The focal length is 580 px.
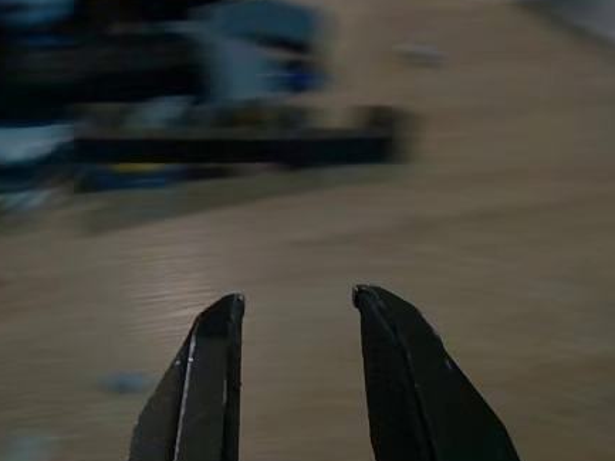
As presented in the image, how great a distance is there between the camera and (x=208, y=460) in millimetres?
67

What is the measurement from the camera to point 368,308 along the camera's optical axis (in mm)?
102

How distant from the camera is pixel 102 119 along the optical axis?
0.289 metres

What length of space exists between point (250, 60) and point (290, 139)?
0.082 meters

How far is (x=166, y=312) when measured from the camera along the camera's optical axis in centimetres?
24.0

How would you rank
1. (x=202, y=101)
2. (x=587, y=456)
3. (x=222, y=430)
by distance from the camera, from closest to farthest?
(x=222, y=430)
(x=587, y=456)
(x=202, y=101)

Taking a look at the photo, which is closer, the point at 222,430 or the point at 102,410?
the point at 222,430

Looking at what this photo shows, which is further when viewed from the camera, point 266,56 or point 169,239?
point 266,56

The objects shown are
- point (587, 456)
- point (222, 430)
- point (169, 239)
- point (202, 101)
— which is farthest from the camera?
point (202, 101)

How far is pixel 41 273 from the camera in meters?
0.259

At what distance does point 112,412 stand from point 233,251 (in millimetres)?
93

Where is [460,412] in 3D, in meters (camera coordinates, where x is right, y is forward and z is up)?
(0.020, 0.077, -0.024)

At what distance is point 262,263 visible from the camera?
0.263 meters

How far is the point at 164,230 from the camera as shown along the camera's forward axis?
0.281m

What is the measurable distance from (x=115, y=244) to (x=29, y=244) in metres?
0.044

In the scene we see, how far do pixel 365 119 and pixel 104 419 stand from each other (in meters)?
0.200

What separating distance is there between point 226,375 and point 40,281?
20.7cm

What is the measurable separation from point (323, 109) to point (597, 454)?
0.798 feet

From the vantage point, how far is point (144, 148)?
0.289 m

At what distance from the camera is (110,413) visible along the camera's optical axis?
0.667 ft

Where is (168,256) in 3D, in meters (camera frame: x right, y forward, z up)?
(-0.066, 0.268, -0.012)

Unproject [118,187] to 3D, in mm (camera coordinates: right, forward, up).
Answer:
(-103, 306, 23)

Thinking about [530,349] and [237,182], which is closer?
[530,349]
